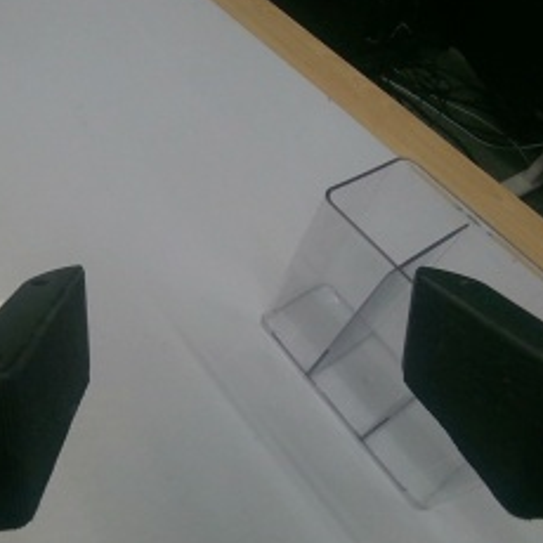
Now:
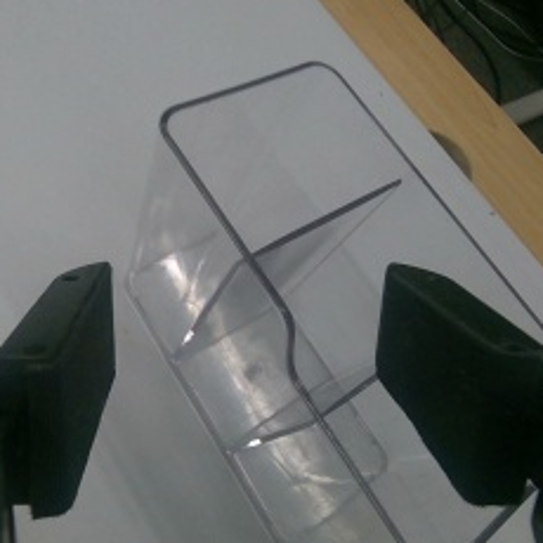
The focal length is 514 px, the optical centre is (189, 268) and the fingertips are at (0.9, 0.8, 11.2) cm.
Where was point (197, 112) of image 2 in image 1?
[347, 188]
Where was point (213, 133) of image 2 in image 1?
[358, 200]
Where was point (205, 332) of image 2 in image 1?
[334, 352]
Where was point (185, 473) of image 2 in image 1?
[334, 456]
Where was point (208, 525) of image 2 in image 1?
[360, 493]
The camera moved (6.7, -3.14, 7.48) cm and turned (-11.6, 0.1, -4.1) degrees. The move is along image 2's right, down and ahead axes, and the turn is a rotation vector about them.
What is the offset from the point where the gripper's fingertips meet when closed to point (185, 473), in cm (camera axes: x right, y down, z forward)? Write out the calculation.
Same point in image 1: (334, 456)
Lens distortion: small
Corrected for the turn = (334, 456) rotated by (11.6, -0.1, 4.1) degrees = (316, 354)
Disparity in x = 316 - 185 = 131 px
Pixels from centre = 316 - 189 = 127 px
Depth = (focal length · move right - pixels from centre · move ahead) / disparity = (514 · 6.7 - 127 · 7.48) / 131 = (3443.8 - 949.96) / 131 = 2493.84 / 131 = 19.0 cm
Right of the camera = (x - centre x) · depth / focal length = (185 - 189) · 19.0 / 514 = -0.1 cm
Down from the camera = (y - centre y) · depth / focal length = (473 - 268) · 19.0 / 514 = 7.6 cm
Offset = (right, down, depth) - fingertips = (-0.1, 7.6, 19.0) - (0.9, 0.8, 11.2) = (-1.0, 6.8, 7.8) cm
Is that point where the fingertips would close? no
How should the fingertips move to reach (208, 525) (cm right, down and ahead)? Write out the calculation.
Same point in image 1: (360, 493)
Lens distortion: small
Corrected for the turn = (360, 493) rotated by (11.6, -0.1, 4.1) degrees = (336, 388)
Disparity in y = 388 - 525 = -137 px
Pixels from centre = 388 - 268 = 120 px
Depth = (focal length · move down - pixels from centre · move ahead) / disparity = (514 · (-3.14) - 120 · 7.48) / (-137) = (-1613.96 - 897.6) / (-137) = -2511.56 / (-137) = 18.3 cm
Right of the camera = (x - centre x) · depth / focal length = (208 - 189) · 18.3 / 514 = 0.7 cm
Down from the camera = (y - centre y) · depth / focal length = (525 - 268) · 18.3 / 514 = 9.2 cm
Offset = (right, down, depth) - fingertips = (0.7, 9.2, 18.3) - (0.9, 0.8, 11.2) = (-0.2, 8.4, 7.1) cm
Is that point where the fingertips would close? no
